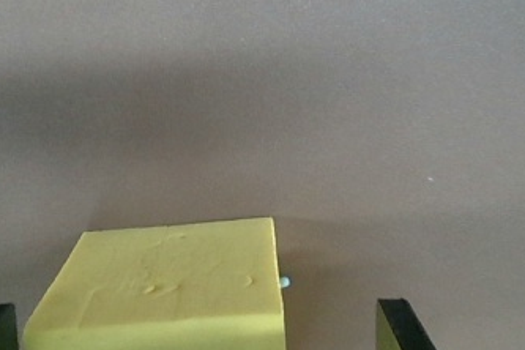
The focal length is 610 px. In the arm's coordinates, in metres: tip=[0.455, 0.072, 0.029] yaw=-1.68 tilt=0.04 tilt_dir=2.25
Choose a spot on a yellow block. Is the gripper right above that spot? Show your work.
Yellow block: at (155, 339)
Spot straight below the gripper: (197, 312)
Error right in the image ~ -0.008 m
Error up in the image ~ 0.006 m (measured parallel to the ground, though from here the point appears below the landing spot)
Image right, in the arm's axes = (cos(yaw), sin(yaw)) = (cos(-1.68), sin(-1.68)) = (-0.109, -0.994)
Image up, in the arm's axes = (-sin(yaw), cos(yaw)) = (0.994, -0.109)
Move = error right * image right + error up * image up = -0.008 * (-0.109, -0.994) + 0.006 * (0.994, -0.109) = (0.007, 0.007) m
Target = tip + move = (0.455, 0.072) + (0.007, 0.007) = (0.462, 0.079) m
Length of the move = sqrt(0.007**2 + 0.007**2) = 0.010 m
Lined up (within 0.02 m)? 0.010 < 0.02, so yes
